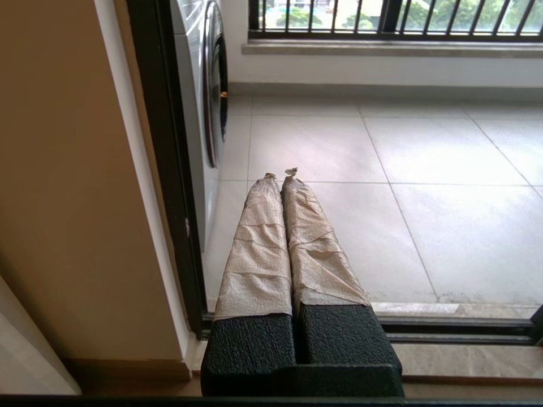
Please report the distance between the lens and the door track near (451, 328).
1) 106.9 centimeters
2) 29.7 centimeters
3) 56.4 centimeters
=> 1) 106.9 centimeters
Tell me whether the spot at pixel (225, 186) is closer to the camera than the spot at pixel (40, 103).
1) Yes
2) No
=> 2) No
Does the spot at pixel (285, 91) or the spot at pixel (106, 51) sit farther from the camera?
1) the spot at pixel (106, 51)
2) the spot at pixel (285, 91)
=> 2) the spot at pixel (285, 91)
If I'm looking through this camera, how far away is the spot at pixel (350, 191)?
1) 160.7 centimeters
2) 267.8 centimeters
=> 1) 160.7 centimeters
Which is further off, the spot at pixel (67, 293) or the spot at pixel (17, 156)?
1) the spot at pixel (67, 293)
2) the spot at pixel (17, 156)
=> 1) the spot at pixel (67, 293)
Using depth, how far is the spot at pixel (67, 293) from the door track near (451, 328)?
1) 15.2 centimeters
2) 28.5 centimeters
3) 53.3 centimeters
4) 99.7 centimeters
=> 4) 99.7 centimeters
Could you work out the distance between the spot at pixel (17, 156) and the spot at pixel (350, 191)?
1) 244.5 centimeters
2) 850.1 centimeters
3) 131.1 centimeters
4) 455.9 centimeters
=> 3) 131.1 centimeters
